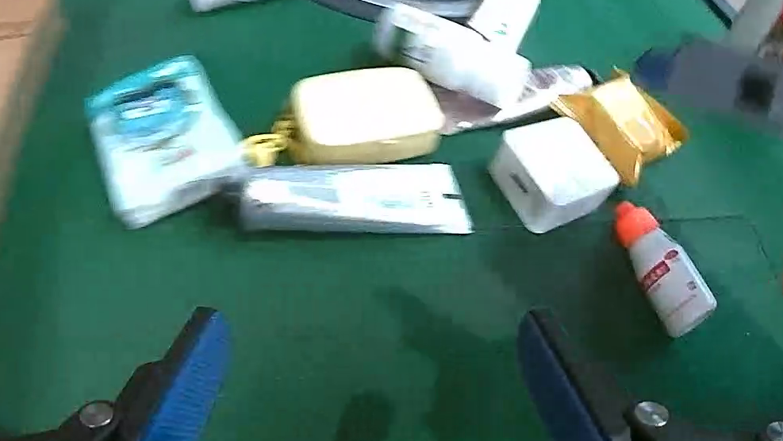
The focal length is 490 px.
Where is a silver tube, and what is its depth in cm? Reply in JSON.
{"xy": [352, 197], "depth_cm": 19.8}
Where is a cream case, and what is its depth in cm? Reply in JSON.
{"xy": [365, 115], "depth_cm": 22.1}
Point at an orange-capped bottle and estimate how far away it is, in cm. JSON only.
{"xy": [665, 270], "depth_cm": 19.3}
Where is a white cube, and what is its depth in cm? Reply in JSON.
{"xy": [550, 173], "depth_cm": 21.3}
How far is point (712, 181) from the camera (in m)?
0.27
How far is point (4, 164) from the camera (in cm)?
16.3
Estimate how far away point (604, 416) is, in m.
0.07
